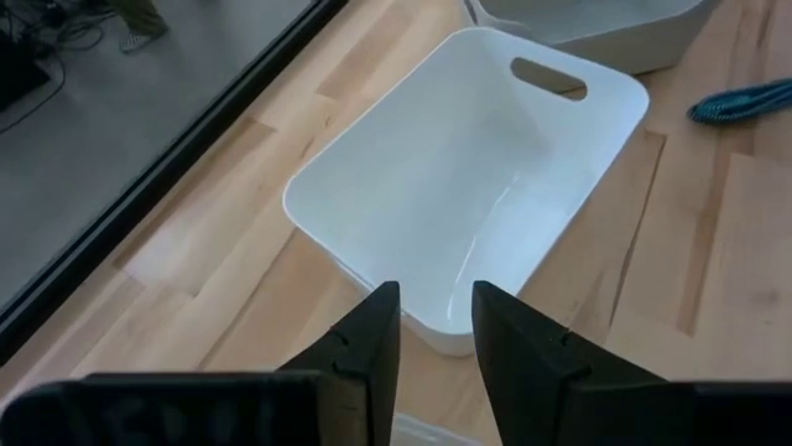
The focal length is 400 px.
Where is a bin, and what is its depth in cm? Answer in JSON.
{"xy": [477, 197], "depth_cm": 30.7}
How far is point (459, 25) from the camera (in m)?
0.425
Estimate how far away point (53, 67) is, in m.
2.179
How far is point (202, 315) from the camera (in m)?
0.297
